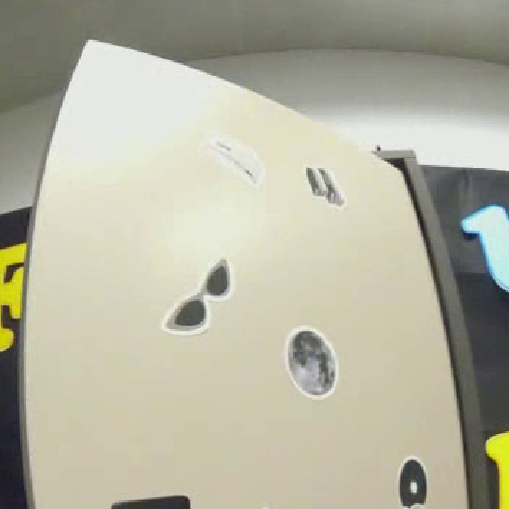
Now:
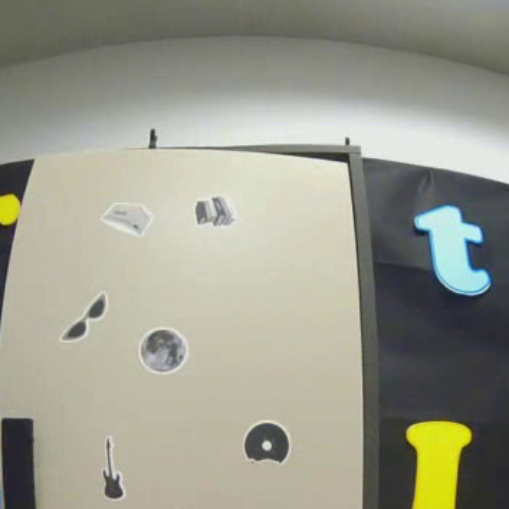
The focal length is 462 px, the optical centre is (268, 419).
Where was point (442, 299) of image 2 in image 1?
[502, 303]
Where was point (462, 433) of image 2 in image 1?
out of view
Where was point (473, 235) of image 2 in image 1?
out of view
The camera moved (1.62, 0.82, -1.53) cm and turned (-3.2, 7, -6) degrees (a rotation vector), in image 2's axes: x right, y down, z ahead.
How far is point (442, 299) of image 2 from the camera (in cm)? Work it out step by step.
Same point in image 1: (502, 303)
Lens distortion: too large to triangulate
Depth ≈ 43.6 cm
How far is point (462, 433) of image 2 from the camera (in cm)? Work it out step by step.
Same point in image 1: out of view, so can't triangulate
Depth ≈ 43.7 cm
